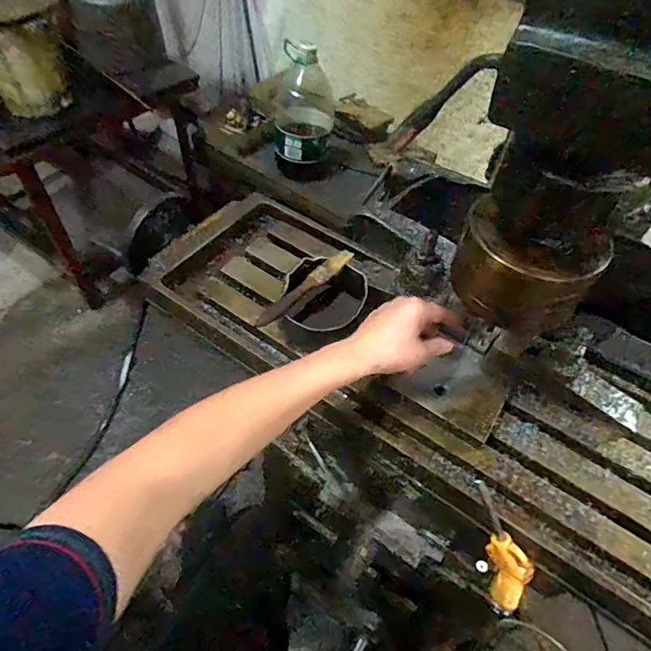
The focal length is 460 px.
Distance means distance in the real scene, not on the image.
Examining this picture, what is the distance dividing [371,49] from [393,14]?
131 millimetres

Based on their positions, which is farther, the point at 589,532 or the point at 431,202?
the point at 431,202

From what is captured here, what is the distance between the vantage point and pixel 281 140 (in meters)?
1.403

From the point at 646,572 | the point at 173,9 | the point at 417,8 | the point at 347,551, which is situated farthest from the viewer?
the point at 173,9

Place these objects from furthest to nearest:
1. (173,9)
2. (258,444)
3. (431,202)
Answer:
(173,9), (431,202), (258,444)

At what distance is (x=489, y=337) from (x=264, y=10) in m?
1.921

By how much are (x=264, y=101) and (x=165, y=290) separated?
1.306 m

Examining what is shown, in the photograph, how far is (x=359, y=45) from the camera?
1628mm

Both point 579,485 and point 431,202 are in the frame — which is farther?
point 431,202

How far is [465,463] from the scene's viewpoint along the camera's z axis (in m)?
0.486

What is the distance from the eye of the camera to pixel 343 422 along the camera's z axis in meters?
0.626

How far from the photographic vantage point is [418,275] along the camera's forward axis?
0.525m

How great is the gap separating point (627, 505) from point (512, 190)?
0.340 meters

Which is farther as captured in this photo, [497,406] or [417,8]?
[417,8]

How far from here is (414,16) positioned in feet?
4.868

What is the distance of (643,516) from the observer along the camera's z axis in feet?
1.520

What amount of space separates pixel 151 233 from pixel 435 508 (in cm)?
58.8

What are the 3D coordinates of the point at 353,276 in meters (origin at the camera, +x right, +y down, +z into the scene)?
(0.036, -0.063, 0.590)

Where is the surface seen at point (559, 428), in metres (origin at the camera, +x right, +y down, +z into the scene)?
(0.261, 0.114, 0.517)

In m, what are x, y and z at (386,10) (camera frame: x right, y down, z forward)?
(0.202, -1.036, 1.509)

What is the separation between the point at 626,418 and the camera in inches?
19.25

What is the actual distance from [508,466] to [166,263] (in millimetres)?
492

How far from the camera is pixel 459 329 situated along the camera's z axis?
1.769 feet
